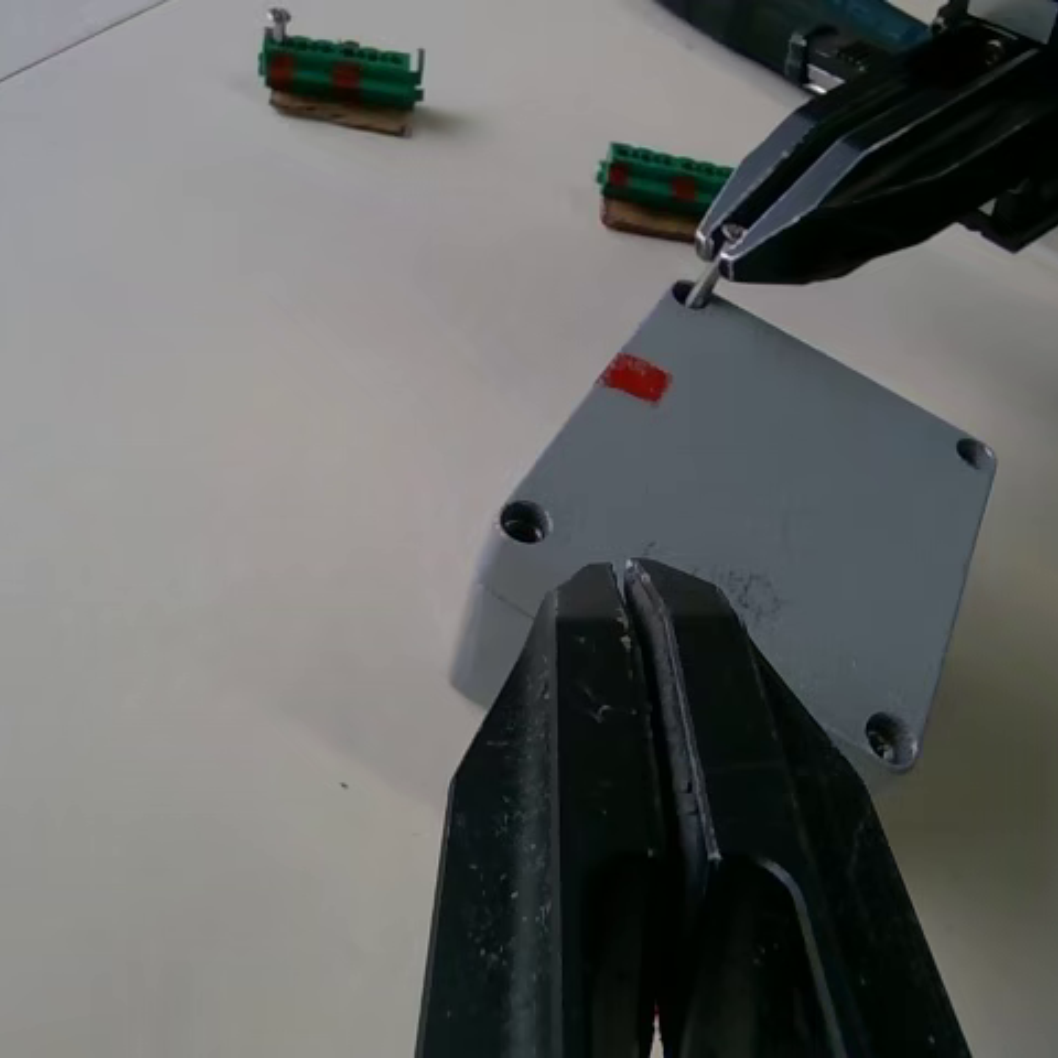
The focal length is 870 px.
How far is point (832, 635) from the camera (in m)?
0.129
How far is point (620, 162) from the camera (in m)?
0.258
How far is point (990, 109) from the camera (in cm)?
15.6
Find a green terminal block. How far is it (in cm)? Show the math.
Location: (660, 181)
Opposite edges: (657, 209), (668, 155)
Size in pixels = √((668 - 657)² + (209 - 155)²) = 55 px
True size ≈ 1.7 cm
Distance from the camera = focal length × true size / size in pixels = 870 × 1.7 / 55 = 26.9 cm
